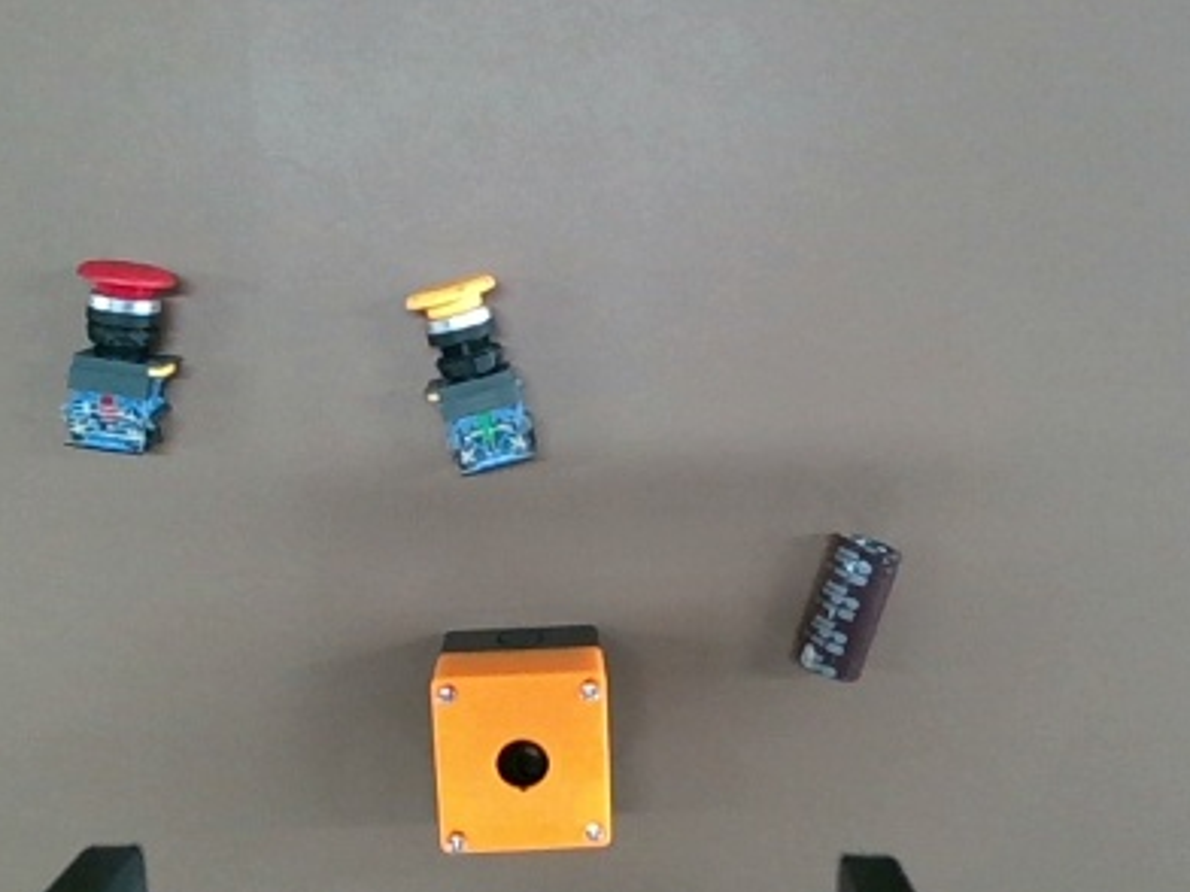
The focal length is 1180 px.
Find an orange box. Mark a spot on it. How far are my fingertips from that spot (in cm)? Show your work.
Where the fingertips would meet: pixel (504, 884), depth ≈ 16.4 cm
Orange box: pixel (517, 693), depth ≈ 48.5 cm
Ahead = object depth - fingertip depth = 48.5 - 16.4 = 32.1 cm
Right of the fingertips ≈ -1.6 cm
Down from the fingertips ≈ 3.8 cm
Straight-line distance = √(ahead² + right² + down²) = √(32.1² + (-1.6)² + 3.8²) = 32.4 cm
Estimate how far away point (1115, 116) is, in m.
0.51
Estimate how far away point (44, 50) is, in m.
0.49
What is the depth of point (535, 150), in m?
0.50
